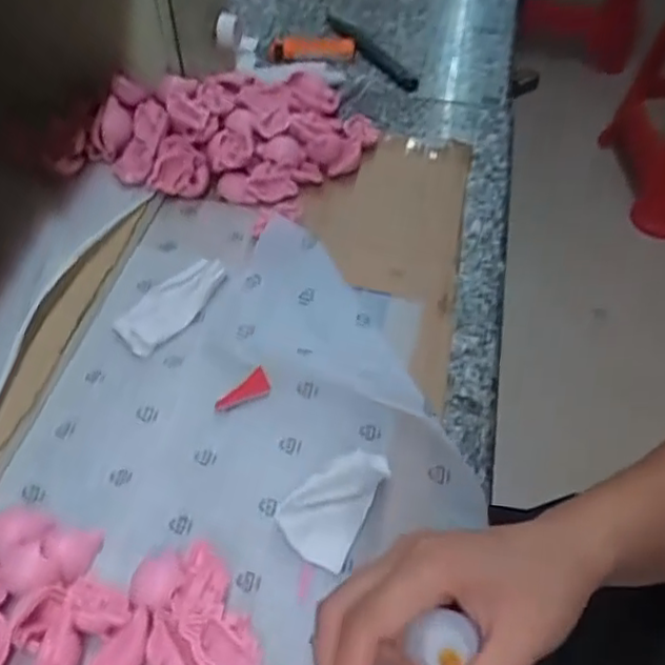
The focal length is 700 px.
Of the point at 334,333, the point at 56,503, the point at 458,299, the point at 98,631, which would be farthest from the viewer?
the point at 458,299

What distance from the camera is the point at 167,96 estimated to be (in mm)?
501

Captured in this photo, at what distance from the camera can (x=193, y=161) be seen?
0.509 metres

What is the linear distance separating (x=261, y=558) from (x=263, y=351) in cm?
11.7

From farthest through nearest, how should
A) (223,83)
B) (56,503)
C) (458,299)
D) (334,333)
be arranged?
(223,83) → (458,299) → (334,333) → (56,503)

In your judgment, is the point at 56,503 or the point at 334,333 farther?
the point at 334,333

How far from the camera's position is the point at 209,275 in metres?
0.461

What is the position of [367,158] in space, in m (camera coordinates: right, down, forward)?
(0.028, -0.136, 0.550)

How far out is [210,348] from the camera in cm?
41.6

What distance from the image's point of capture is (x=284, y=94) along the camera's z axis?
541 millimetres

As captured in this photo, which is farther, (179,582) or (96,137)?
(96,137)

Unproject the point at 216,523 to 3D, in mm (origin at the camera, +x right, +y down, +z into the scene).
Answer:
(-59, 97, 357)

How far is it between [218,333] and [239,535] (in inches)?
4.88

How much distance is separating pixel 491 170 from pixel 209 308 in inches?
10.58

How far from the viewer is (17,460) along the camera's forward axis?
378mm

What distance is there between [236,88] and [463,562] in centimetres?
41.9

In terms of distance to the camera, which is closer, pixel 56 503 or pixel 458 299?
pixel 56 503

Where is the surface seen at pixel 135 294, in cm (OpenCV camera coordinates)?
(-12.9, -2.5, 45.8)

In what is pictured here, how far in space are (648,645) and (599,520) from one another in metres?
0.083

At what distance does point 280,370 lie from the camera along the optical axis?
1.329 ft

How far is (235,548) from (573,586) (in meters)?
0.161

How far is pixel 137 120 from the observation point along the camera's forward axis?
0.506m

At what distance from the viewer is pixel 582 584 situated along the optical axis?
27.4cm
